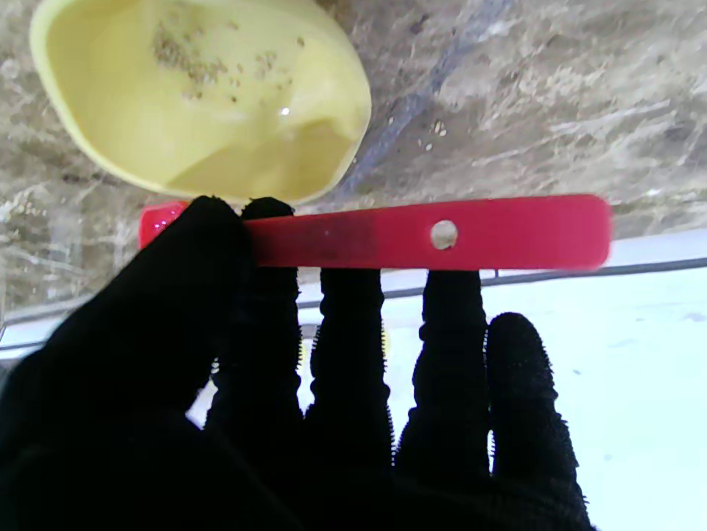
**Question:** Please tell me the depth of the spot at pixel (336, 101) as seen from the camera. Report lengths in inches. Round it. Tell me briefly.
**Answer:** The spot at pixel (336, 101) is at a depth of 6 in.

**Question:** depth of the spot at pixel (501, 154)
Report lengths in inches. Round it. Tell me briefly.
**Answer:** The spot at pixel (501, 154) sits 9 in from the camera.

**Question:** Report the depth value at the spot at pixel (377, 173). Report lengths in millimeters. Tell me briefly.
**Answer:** The spot at pixel (377, 173) appears at a camera distance of 237 mm.

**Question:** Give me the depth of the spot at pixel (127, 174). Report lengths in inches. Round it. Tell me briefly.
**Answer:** Relative to the camera, the spot at pixel (127, 174) sits at a depth of 6 in.

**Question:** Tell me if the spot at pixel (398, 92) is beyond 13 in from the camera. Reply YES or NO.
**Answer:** NO

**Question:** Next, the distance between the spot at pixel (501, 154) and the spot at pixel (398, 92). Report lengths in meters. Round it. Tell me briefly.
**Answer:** The distance from the spot at pixel (501, 154) to the spot at pixel (398, 92) is 0.08 m.

